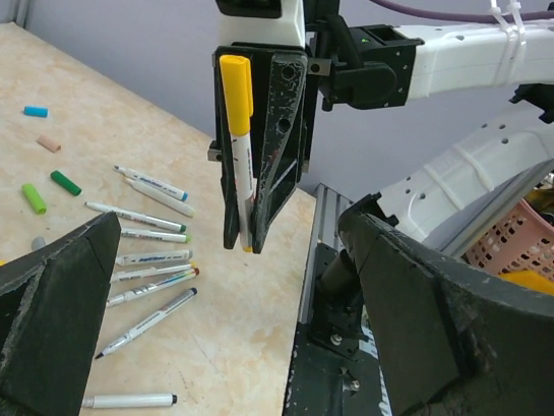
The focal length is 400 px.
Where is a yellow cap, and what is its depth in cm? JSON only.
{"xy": [234, 67], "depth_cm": 17.9}
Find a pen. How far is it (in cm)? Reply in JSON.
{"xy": [158, 316], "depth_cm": 39.9}
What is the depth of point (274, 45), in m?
0.264
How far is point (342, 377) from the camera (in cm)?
44.5
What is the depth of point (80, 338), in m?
0.113
